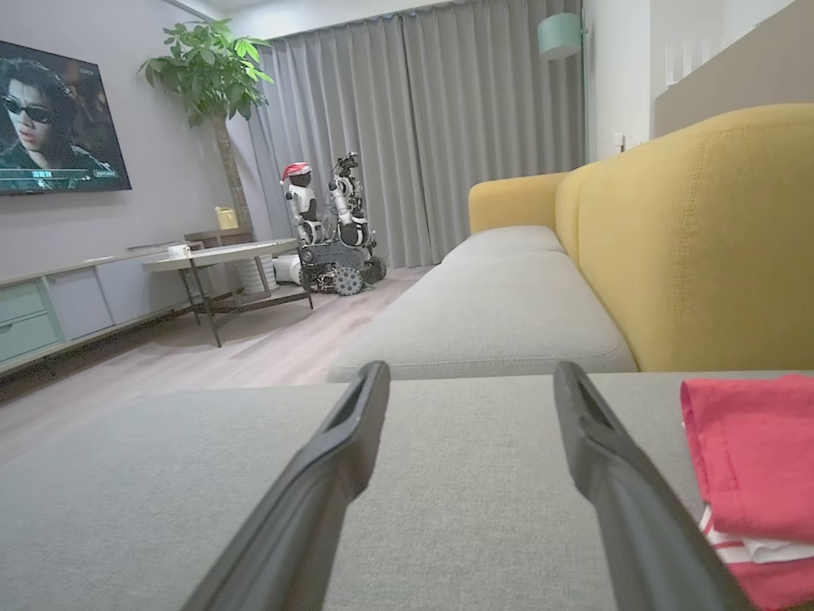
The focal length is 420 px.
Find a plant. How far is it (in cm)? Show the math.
Location: (207, 70)
Edges: (147, 79), (255, 66)
Size in pixels = √((255 - 147)² + (79 - 66)²) = 109 px
Actual size ≈ 71.6 cm
Distance from the camera = focal length × actual size / size in pixels = 420 × 71.6 / 109 = 275.9 cm
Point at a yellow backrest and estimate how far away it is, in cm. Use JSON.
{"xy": [734, 243], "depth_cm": 54.8}
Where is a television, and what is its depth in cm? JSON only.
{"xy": [19, 128], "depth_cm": 191.4}
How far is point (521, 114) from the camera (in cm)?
344.9
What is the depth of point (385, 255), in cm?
395.4
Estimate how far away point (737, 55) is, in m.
0.973
